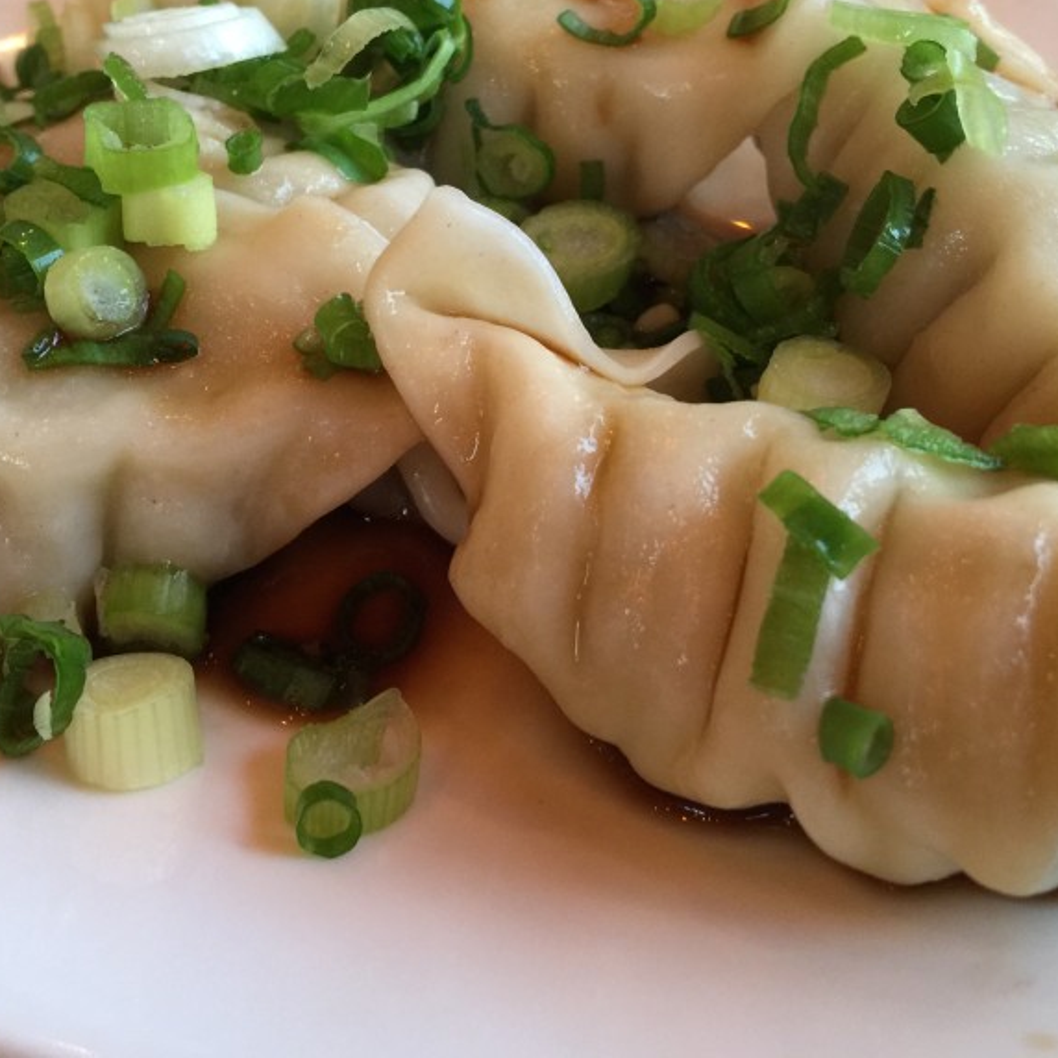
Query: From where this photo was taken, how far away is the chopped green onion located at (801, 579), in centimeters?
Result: 18.2
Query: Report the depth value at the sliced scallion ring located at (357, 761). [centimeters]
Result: 19.6
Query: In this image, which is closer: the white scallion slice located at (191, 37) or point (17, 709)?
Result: point (17, 709)
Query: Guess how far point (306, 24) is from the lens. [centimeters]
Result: 24.5
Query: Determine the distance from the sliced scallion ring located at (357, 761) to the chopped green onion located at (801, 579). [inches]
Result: 1.5
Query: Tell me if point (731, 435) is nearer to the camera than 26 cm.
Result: yes
